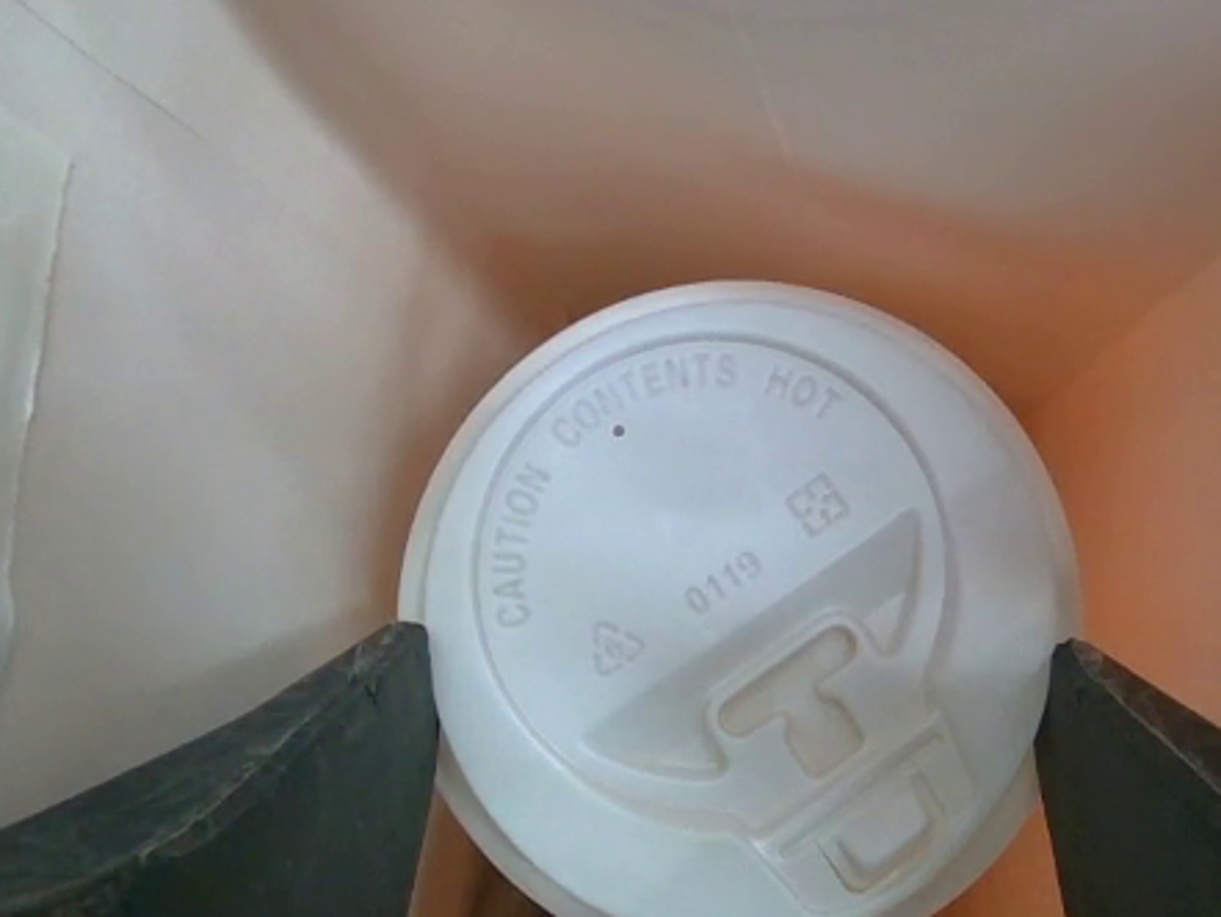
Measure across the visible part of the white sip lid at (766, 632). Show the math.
True size ≈ 7.7 cm
Edges: (411, 548), (1042, 698)
Size in pixels = √((1042 − 411)² + (698 − 548)²) = 649 px
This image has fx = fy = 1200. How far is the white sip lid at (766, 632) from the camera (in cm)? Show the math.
Distance = focal length × true size ÷ size in pixels = 1200 × 7.7 ÷ 649 = 14.2 cm
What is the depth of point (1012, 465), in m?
0.14
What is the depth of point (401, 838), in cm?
12.8
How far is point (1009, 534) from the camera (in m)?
0.14
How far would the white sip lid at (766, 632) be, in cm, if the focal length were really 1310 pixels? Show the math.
Distance = focal length × true size ÷ size in pixels = 1310 × 7.7 ÷ 649 = 15.5 cm
